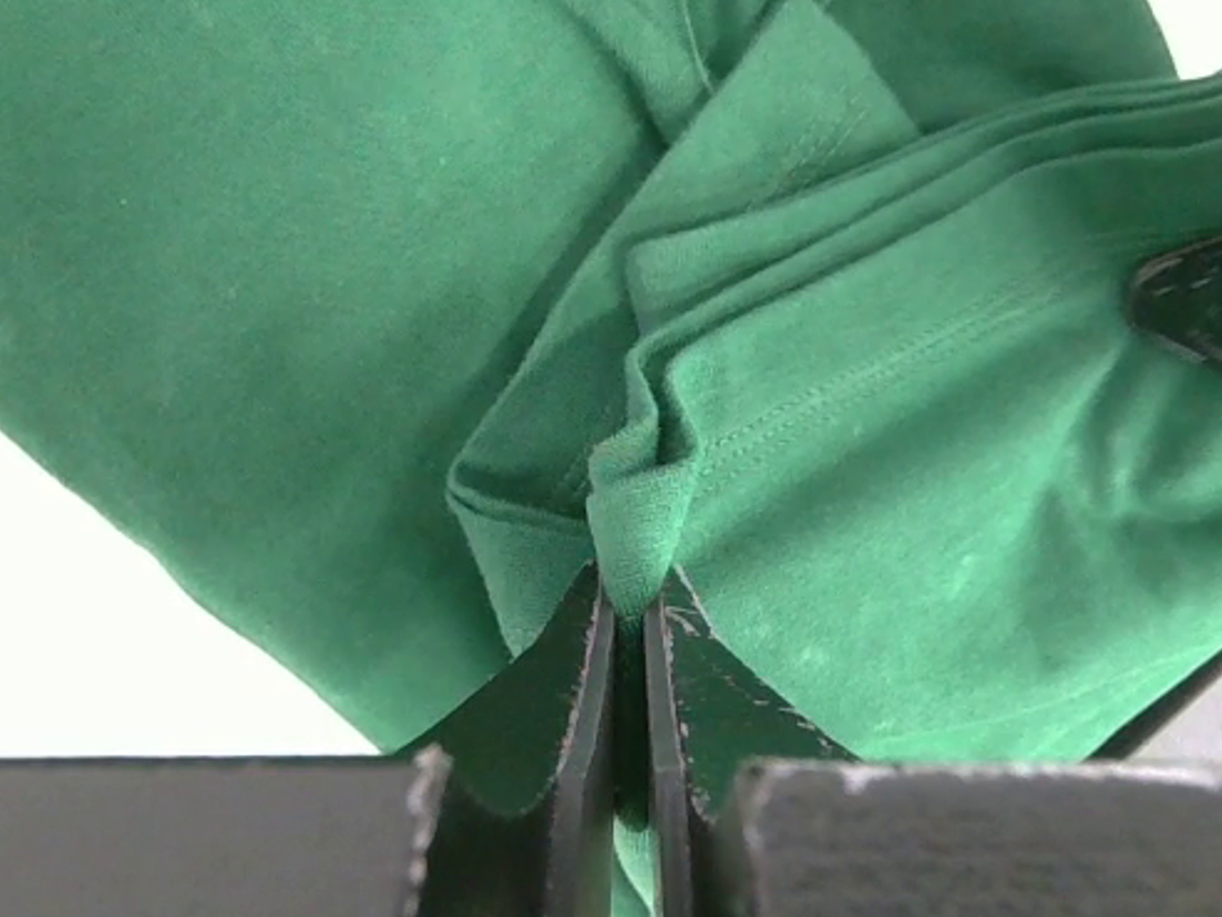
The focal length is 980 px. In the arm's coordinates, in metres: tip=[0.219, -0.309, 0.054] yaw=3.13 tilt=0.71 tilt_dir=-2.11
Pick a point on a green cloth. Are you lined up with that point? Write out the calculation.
Green cloth: at (428, 234)
Where the gripper would land if it went straight down: (567, 525)
Error right in the picture ≈ -0.022 m
Error up in the picture ≈ 0.052 m
Picture right, in the arm's axes = (cos(yaw), sin(yaw)) = (cos(3.13), sin(3.13)) = (-1.000, 0.012)
Picture up, in the arm's axes = (-sin(yaw), cos(yaw)) = (-0.012, -1.000)
Move = error right × picture right + error up × picture up = -0.022 × (-1.000, 0.012) + 0.052 × (-0.012, -1.000) = (0.021, -0.052) m
New position = tip + move = (0.219, -0.309) + (0.021, -0.052) = (0.240, -0.361) m
Length of the move = √(0.021² + (-0.052)²) = 0.056 m
Lined up (within 0.02 m)? 0.056 ≥ 0.02, so no
